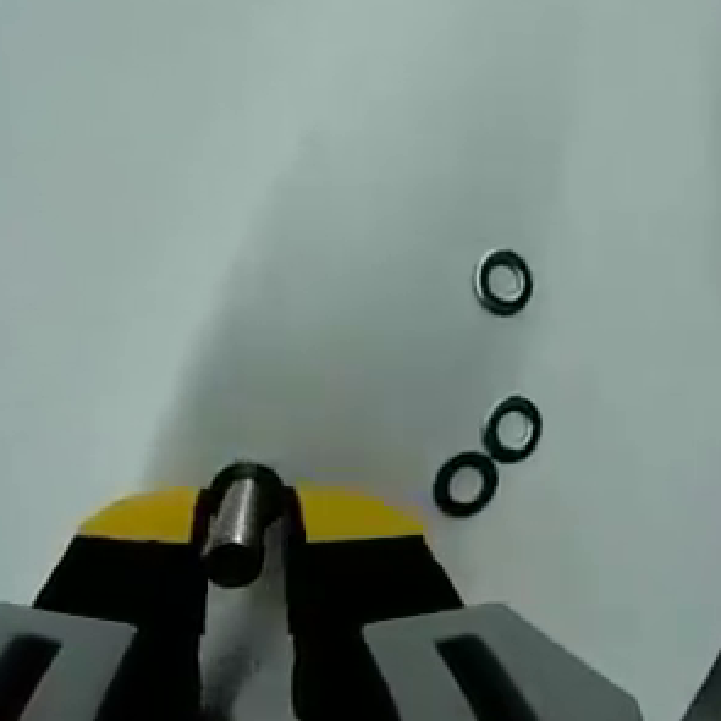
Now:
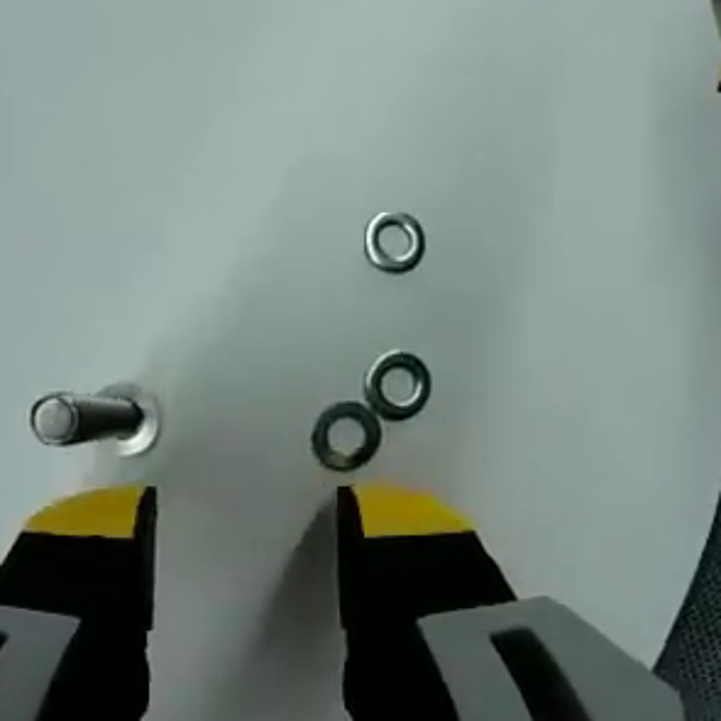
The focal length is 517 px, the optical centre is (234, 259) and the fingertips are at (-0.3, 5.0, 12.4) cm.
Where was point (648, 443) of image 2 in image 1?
[699, 439]
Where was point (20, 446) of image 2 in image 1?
[59, 459]
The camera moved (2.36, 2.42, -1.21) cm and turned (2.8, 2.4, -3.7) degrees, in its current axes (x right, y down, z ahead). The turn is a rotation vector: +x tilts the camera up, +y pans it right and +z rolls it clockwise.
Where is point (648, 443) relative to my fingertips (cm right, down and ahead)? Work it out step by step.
Match in image 1: (699, 439)
Lens distortion: too large to triangulate
Estimated depth ~ 13.1 cm
Right of the camera ~ 14.8 cm
Down from the camera ~ 6.5 cm
Offset = (right, down, depth) - fingertips = (14.8, 6.5, 13.1) - (-0.3, 5.0, 12.4) = (15.1, 1.5, 0.7) cm
Between the fingers? no
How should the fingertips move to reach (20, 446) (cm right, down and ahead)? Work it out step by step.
Match in image 1: (59, 459)
Lens distortion: too large to triangulate
Estimated depth ~ 13.5 cm
Right of the camera ~ -6.3 cm
Down from the camera ~ 5.4 cm
Offset = (right, down, depth) - fingertips = (-6.3, 5.4, 13.5) - (-0.3, 5.0, 12.4) = (-6.0, 0.4, 1.1) cm
Between the fingers? no
